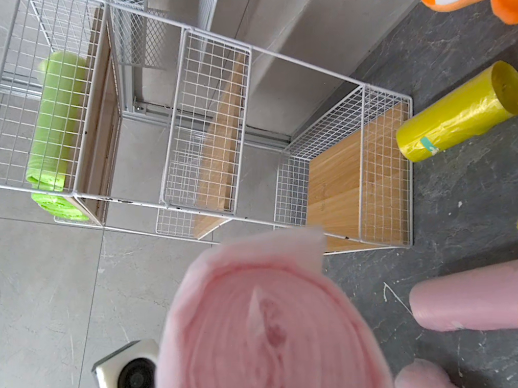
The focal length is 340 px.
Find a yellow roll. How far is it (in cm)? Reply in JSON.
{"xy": [489, 98], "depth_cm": 32.3}
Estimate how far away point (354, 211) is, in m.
0.573
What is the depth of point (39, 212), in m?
0.743
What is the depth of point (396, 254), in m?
0.480
